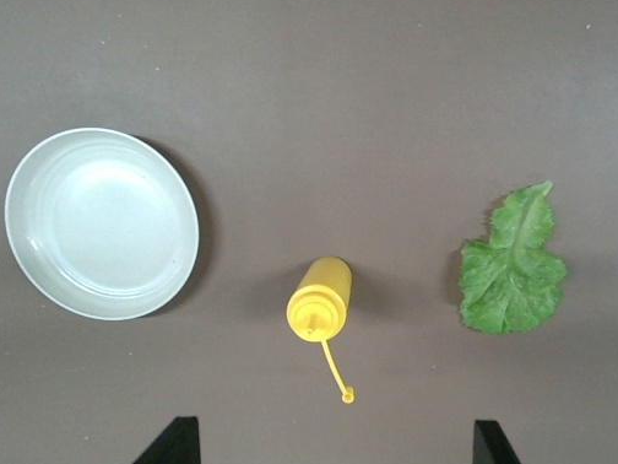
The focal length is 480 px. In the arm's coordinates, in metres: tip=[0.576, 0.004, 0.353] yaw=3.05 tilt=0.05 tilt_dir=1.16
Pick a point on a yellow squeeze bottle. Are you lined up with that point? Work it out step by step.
Yellow squeeze bottle: pixel (318, 305)
Where the gripper would land: (363, 260)
Offset right in the image ≈ -0.032 m
Offset up in the image ≈ -0.009 m
Image right, in the arm's axes = (cos(yaw), sin(yaw)) = (cos(3.05), sin(3.05)) = (-0.996, 0.091)
Image up, in the arm's axes = (-sin(yaw), cos(yaw)) = (-0.091, -0.996)
Move = offset right × image right + offset up × image up = -0.032 × (-0.996, 0.091) + (-0.009) × (-0.091, -0.996) = (0.033, 0.006) m
New position = tip + move = (0.576, 0.004) + (0.033, 0.006) = (0.609, 0.010) m
Distance to move = √(0.033² + 0.006²) = 0.034 m
Lined up (within 0.02 m)? 0.034 ≥ 0.02, so no
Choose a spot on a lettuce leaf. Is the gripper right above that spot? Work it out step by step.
Lettuce leaf: pixel (509, 280)
Where the gripper would land: (363, 260)
Offset right in the image ≈ 0.156 m
Offset up in the image ≈ -0.021 m
Image right, in the arm's axes = (cos(yaw), sin(yaw)) = (cos(3.05), sin(3.05)) = (-0.996, 0.091)
Image up, in the arm's axes = (-sin(yaw), cos(yaw)) = (-0.091, -0.996)
Move = offset right × image right + offset up × image up = 0.156 × (-0.996, 0.091) + (-0.021) × (-0.091, -0.996) = (-0.153, 0.035) m
New position = tip + move = (0.576, 0.004) + (-0.153, 0.035) = (0.423, 0.039) m
Distance to move = √((-0.153)² + 0.035²) = 0.157 m
Lined up (within 0.02 m)? 0.157 ≥ 0.02, so no
